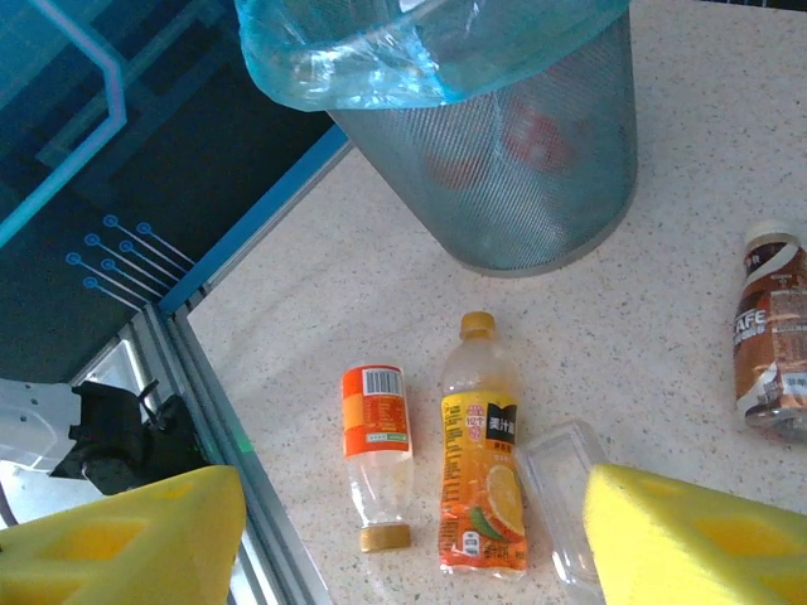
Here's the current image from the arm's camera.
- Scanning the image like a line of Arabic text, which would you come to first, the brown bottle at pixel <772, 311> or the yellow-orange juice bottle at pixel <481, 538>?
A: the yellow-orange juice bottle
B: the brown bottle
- B
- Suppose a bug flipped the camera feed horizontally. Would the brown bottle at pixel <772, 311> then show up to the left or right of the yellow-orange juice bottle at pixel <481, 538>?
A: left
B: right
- A
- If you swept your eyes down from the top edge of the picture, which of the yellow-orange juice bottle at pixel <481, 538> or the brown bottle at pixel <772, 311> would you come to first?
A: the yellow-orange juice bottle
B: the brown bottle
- B
